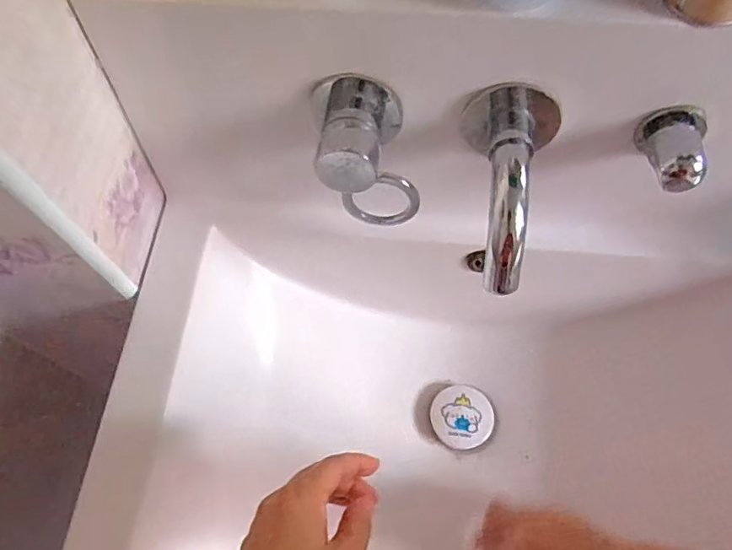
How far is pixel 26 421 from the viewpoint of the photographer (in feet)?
1.945

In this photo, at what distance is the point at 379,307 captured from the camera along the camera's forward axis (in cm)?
58.4

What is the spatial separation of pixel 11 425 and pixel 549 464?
0.552 meters

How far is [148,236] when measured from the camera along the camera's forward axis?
49.4 centimetres

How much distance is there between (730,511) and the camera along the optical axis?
0.445 metres

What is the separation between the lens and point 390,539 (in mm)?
531

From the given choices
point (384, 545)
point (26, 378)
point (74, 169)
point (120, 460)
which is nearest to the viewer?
point (74, 169)

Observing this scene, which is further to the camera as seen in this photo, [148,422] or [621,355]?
[621,355]

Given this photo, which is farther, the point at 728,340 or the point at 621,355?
the point at 621,355

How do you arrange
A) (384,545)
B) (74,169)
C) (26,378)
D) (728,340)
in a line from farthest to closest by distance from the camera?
(26,378) → (384,545) → (728,340) → (74,169)

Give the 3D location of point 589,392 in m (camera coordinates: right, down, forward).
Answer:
(0.218, 0.115, 0.540)

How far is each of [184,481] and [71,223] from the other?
0.220 metres

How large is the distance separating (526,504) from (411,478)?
0.111 meters

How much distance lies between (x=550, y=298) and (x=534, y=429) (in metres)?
0.133

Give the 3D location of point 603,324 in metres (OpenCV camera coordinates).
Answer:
(0.235, 0.049, 0.546)

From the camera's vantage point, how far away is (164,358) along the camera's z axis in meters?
0.454

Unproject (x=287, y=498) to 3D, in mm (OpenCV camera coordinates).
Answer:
(-43, 124, 305)

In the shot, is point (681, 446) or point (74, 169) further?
point (681, 446)

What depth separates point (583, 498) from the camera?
1.665ft

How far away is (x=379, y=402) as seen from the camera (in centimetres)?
56.9

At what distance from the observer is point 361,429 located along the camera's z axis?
1.833ft

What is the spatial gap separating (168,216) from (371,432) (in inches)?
11.39

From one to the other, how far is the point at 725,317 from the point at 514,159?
0.262m
